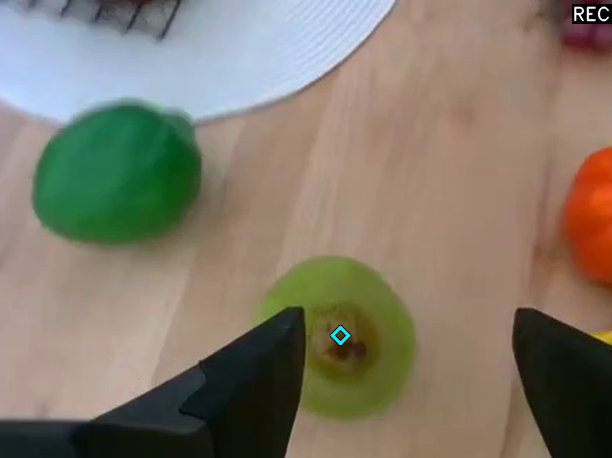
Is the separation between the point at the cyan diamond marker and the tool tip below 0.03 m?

No.

